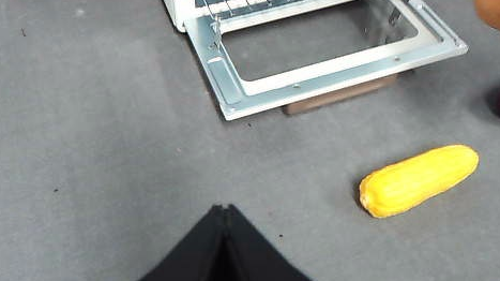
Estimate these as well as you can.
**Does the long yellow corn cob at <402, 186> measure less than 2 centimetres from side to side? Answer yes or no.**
No.

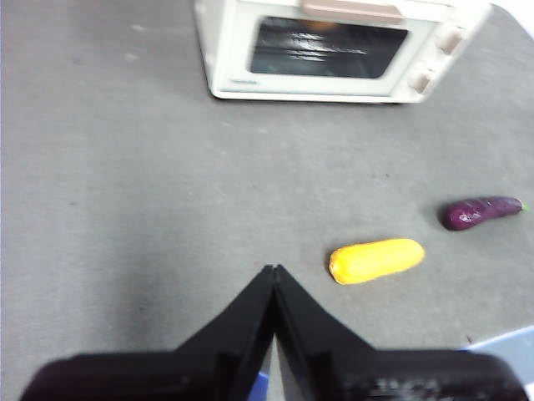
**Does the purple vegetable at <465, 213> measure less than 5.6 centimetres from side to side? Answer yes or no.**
Yes.

